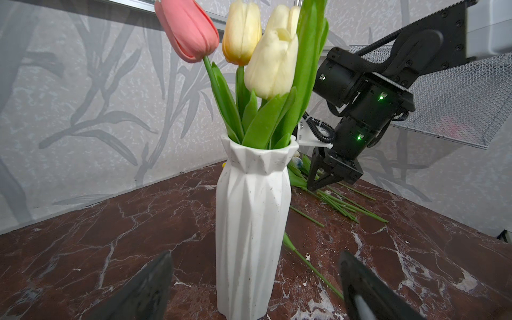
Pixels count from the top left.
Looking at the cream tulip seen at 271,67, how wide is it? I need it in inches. Probably around 1.2 in.
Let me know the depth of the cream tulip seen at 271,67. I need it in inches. Roughly 4.6 in from the viewpoint.
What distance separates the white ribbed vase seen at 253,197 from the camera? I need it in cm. Its depth is about 15.0 cm.
